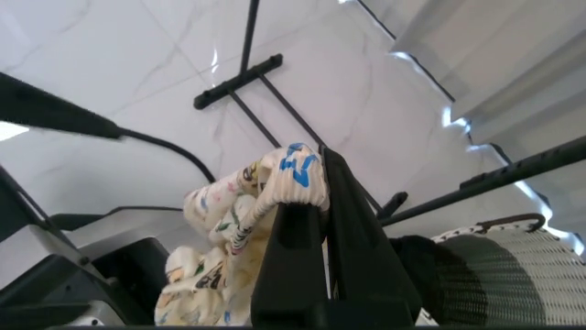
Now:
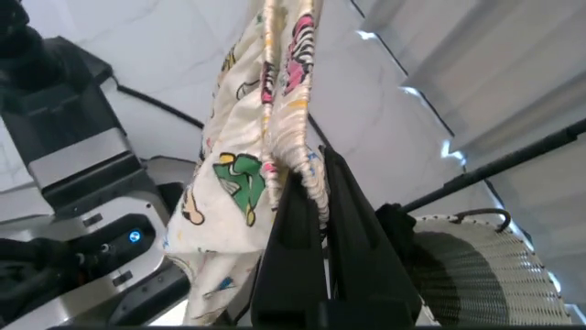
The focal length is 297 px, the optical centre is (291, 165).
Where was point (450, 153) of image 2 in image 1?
[453, 121]
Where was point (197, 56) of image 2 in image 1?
[150, 61]
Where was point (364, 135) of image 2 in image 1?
[357, 118]
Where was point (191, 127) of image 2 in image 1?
[159, 150]
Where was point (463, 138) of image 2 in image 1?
[466, 105]
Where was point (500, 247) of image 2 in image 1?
[530, 244]
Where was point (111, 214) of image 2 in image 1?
out of view
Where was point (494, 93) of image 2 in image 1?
[497, 49]
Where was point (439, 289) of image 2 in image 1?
[461, 283]
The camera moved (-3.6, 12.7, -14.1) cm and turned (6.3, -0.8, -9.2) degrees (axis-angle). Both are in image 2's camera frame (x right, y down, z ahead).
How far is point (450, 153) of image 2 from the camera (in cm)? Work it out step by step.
Match in image 1: (453, 121)
Lens distortion: small
Without the rotation = (453, 121) rotated by (-6.3, 0.8, 9.2) degrees = (460, 180)
Disparity in y = 180 - 153 = 27 px
Pixels from centre = 180 - 165 = 15 px
Depth = (focal length * move down - pixels from centre * move ahead) / disparity = (297 * 12.7 - 15 * (-14.1)) / 27 = (3771.9 - (-211.5)) / 27 = 3983.4 / 27 = 147.5 cm
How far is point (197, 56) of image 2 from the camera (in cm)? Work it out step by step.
Match in image 1: (150, 61)
Lens distortion: small
Without the rotation = (150, 61) rotated by (-6.3, 0.8, 9.2) degrees = (175, 77)
Disparity in x = 175 - 197 = -22 px
Pixels from centre = 175 - 291 = -116 px
Depth = (focal length * move right - pixels from centre * move ahead) / disparity = (297 * (-3.6) - (-116) * (-14.1)) / (-22) = (-1069.2 - 1635.6) / (-22) = -2704.8 / (-22) = 122.9 cm
